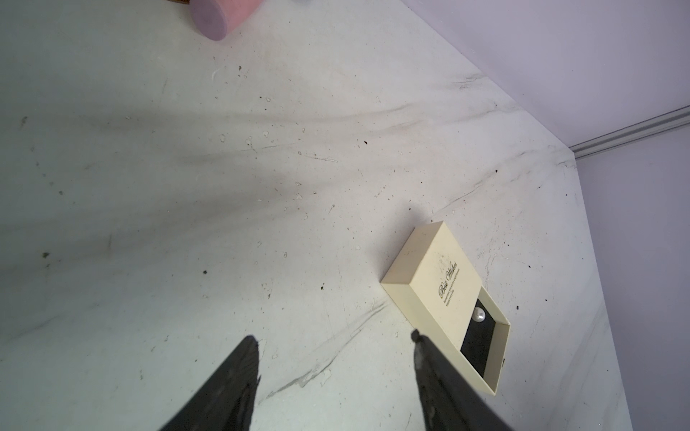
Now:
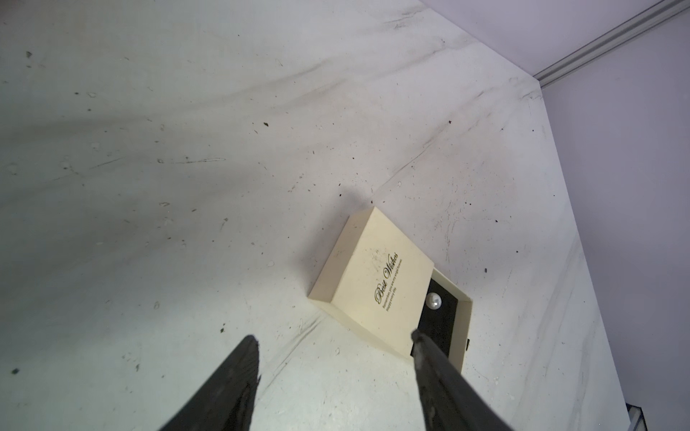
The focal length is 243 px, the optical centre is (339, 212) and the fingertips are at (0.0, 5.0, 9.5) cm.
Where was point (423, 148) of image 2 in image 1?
[473, 188]
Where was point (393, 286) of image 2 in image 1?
[452, 287]
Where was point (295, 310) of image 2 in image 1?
[370, 290]
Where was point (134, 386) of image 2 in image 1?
[266, 309]
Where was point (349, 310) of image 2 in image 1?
[420, 295]
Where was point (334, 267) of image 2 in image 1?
[406, 261]
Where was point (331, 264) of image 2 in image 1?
[403, 260]
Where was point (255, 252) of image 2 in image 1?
[348, 236]
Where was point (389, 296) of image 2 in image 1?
[448, 295]
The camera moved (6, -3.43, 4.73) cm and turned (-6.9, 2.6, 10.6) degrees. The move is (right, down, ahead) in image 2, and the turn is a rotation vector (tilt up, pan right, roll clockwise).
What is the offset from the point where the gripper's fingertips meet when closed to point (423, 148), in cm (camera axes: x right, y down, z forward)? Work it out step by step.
In image 1: (473, 188)
Lens distortion: small
Corrected for the turn = (473, 188) rotated by (6.9, -2.6, -10.6) degrees = (453, 136)
Disparity in x = 453 - 423 = 30 px
Pixels from centre = 453 - 339 = 114 px
Depth = (focal length * move right - pixels from centre * move ahead) / disparity = (243 * 6 - 114 * 4.73) / 30 = (1458 - 539.22) / 30 = 918.78 / 30 = 30.6 cm
Right of the camera ≈ 10.6 cm
Down from the camera ≈ -7.6 cm
Offset = (right, down, depth) - fingertips = (10.6, -7.6, 30.6) - (0.0, 5.0, 9.5) = (10.6, -12.6, 21.1) cm
Between the fingers? no
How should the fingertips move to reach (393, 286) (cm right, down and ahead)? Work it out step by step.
In image 1: (452, 287)
Lens distortion: small
Corrected for the turn = (452, 287) rotated by (6.9, -2.6, -10.6) degrees = (445, 235)
Disparity in x = 445 - 393 = 52 px
Pixels from centre = 445 - 339 = 106 px
Depth = (focal length * move right - pixels from centre * move ahead) / disparity = (243 * 6 - 106 * 4.73) / 52 = (1458 - 501.38) / 52 = 956.62 / 52 = 18.4 cm
Right of the camera ≈ 4.1 cm
Down from the camera ≈ 5.2 cm
Offset = (right, down, depth) - fingertips = (4.1, 5.2, 18.4) - (0.0, 5.0, 9.5) = (4.1, 0.2, 8.9) cm
Between the fingers? no
